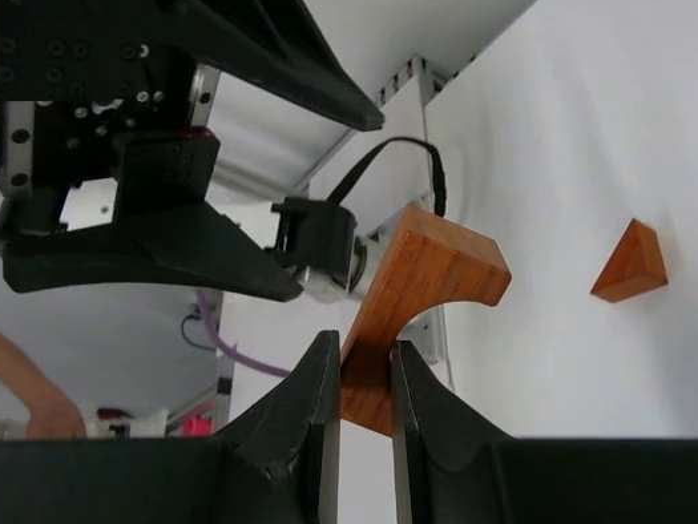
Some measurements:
The photo places the spot at [645, 136] at a depth of 383 millimeters.
Between the spot at [60, 314] and the spot at [645, 136], the distance is 1350 millimeters.
Seen from the camera, the spot at [60, 314] lies at a depth of 1325 millimeters.
